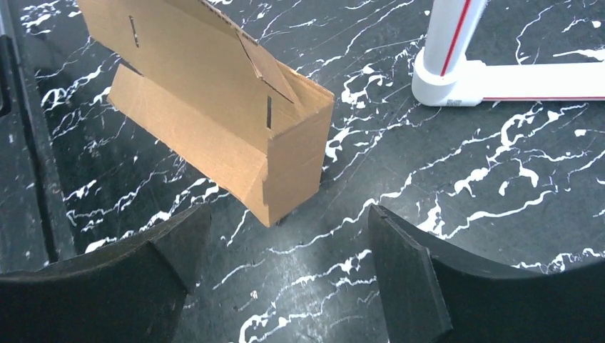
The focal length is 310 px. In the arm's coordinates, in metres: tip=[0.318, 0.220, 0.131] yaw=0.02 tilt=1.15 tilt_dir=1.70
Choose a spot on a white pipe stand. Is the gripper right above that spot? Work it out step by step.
White pipe stand: pixel (457, 78)
Spot straight below the gripper: (325, 231)
Offset right in the image ~ 0.103 m
Offset up in the image ~ 0.095 m
Image right, in the arm's axes = (cos(yaw), sin(yaw)) = (cos(0.02), sin(0.02)) = (1.000, 0.020)
Image up, in the arm's axes = (-sin(yaw), cos(yaw)) = (-0.020, 1.000)
Move = offset right * image right + offset up * image up = 0.103 * (1.000, 0.020) + 0.095 * (-0.020, 1.000) = (0.101, 0.097) m
Goal = tip + move = (0.318, 0.220) + (0.101, 0.097) = (0.419, 0.317) m
Length of the move = sqrt(0.101**2 + 0.097**2) = 0.140 m
Lined up (within 0.02 m)? 0.140 >= 0.02, so no
